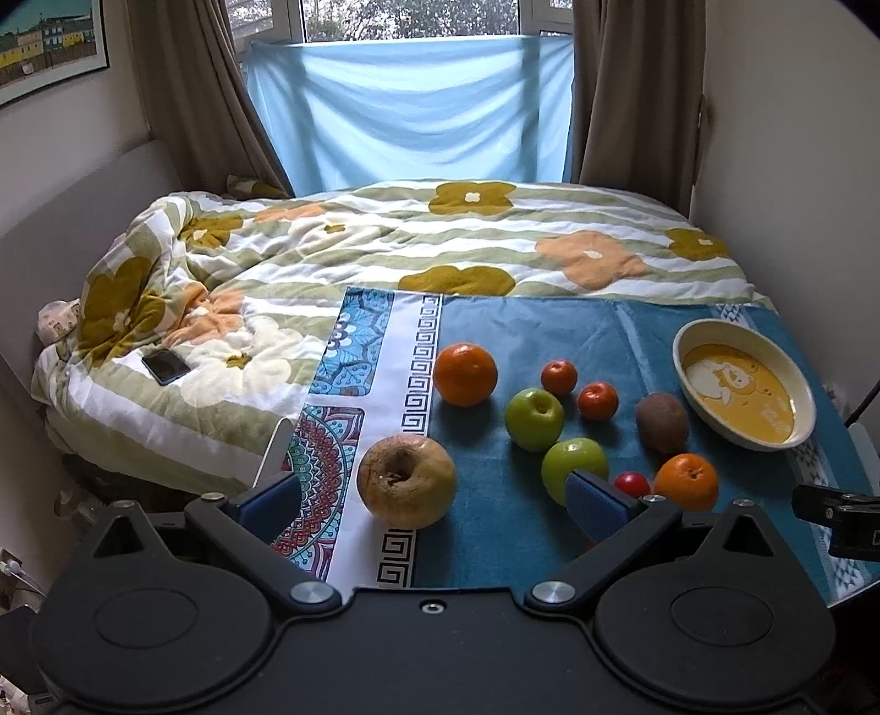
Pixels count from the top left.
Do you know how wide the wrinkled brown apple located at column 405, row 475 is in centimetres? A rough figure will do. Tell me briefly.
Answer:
I'd estimate 7 cm.
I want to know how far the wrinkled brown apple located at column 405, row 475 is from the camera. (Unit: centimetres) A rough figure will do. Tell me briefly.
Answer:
29 cm.
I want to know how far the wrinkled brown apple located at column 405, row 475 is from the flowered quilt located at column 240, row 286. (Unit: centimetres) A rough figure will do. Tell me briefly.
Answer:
roughly 90 cm
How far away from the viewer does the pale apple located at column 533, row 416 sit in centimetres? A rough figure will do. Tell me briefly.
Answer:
It's 33 cm away.
